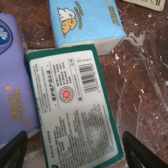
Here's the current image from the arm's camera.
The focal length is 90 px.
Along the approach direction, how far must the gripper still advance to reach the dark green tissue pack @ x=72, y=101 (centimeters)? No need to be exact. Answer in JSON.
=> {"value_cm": 2}
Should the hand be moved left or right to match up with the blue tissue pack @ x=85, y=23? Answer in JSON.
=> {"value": "right"}
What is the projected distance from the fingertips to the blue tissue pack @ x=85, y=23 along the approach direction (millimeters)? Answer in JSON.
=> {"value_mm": 80}
